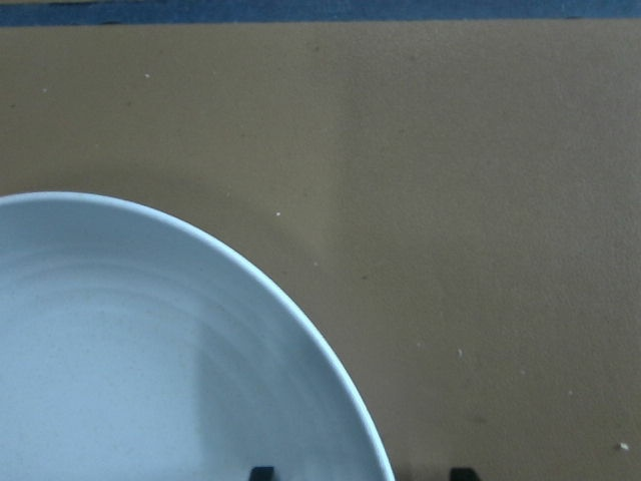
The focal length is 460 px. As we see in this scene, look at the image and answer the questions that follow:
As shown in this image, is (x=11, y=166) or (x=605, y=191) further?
(x=11, y=166)

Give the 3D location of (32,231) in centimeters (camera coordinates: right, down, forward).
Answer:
(-9.8, -0.2, 15.6)

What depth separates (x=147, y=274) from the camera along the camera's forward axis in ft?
0.525

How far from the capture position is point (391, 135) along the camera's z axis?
0.159 metres

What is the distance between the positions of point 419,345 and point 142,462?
0.104 meters

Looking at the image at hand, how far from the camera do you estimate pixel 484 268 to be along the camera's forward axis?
0.495 feet

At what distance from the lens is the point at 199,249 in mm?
147

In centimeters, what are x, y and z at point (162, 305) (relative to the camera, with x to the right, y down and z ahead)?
(-5.6, 2.3, 16.2)

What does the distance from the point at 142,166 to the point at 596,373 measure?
0.171m

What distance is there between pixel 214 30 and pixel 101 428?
5.93 inches

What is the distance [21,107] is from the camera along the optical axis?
18.7 cm

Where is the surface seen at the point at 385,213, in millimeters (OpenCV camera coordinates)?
(22, -9, 158)

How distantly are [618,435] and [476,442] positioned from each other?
0.138ft

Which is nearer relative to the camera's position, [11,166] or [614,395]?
[614,395]

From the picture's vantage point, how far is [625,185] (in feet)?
0.476

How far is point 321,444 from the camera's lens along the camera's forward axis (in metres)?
0.143

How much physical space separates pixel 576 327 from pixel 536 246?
28mm

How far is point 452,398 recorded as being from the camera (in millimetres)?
150

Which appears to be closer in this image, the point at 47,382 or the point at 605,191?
the point at 605,191

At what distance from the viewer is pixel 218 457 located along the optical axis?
15.7 cm
